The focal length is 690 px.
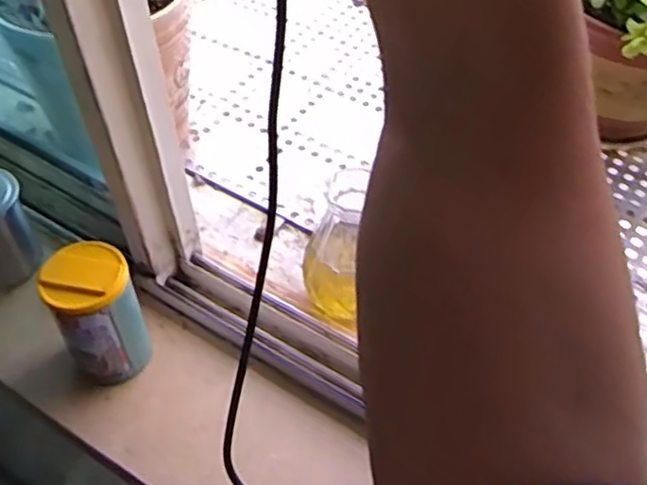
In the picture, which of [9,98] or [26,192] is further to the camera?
[9,98]

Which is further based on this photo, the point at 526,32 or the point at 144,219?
the point at 144,219

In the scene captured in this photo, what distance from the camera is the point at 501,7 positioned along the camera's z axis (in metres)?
0.195

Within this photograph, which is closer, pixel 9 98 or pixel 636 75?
pixel 636 75

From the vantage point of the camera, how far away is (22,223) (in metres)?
0.634

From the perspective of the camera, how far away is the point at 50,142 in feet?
2.949

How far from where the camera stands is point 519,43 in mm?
195

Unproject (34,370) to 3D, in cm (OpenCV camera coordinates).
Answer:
(-25.3, 11.2, 60.7)

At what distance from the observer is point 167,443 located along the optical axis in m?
0.562

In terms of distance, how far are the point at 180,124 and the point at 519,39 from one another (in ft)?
2.338

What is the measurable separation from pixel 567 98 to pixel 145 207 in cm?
45.8

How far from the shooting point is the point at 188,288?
26.62 inches

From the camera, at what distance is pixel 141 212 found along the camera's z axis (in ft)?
1.951

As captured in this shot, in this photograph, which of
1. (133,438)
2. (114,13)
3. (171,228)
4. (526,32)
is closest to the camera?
(526,32)

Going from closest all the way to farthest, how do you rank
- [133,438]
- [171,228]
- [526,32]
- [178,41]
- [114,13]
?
[526,32], [114,13], [133,438], [171,228], [178,41]

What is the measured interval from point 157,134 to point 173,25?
22.8 centimetres

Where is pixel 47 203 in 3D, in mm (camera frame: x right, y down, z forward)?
(-297, -42, 747)

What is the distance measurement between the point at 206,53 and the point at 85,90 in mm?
535

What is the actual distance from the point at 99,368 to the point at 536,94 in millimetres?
475

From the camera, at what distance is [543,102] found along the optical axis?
196mm

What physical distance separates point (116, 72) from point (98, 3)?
2.13 inches

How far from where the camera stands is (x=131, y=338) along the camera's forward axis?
1.884ft

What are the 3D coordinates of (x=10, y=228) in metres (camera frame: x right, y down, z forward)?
(-0.283, -0.012, 0.629)
